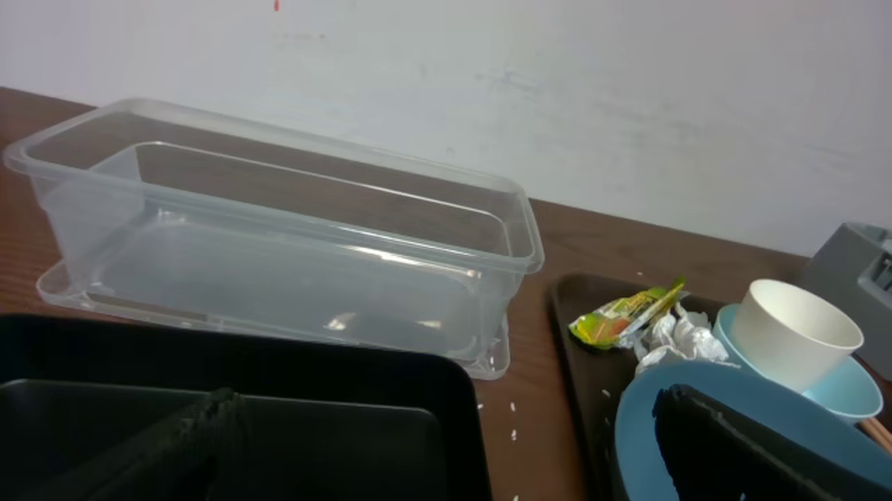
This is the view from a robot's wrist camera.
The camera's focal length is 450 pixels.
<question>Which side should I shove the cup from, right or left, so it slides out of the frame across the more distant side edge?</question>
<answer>Right.</answer>
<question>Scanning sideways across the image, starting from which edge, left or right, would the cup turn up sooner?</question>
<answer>Right.</answer>
